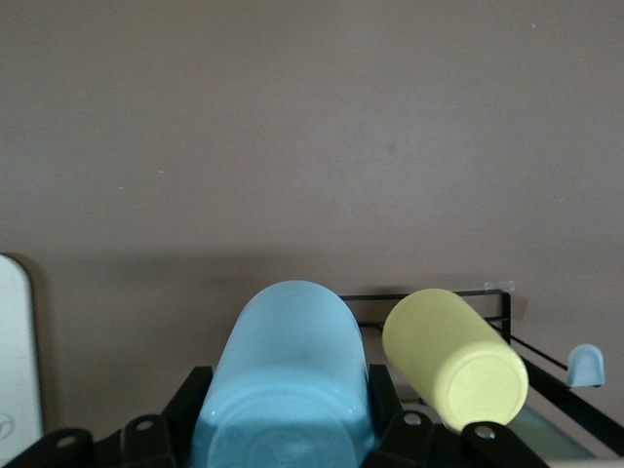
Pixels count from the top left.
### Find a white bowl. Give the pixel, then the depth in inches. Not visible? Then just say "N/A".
N/A

### Do you have the yellow cup in sight? True or false?
true

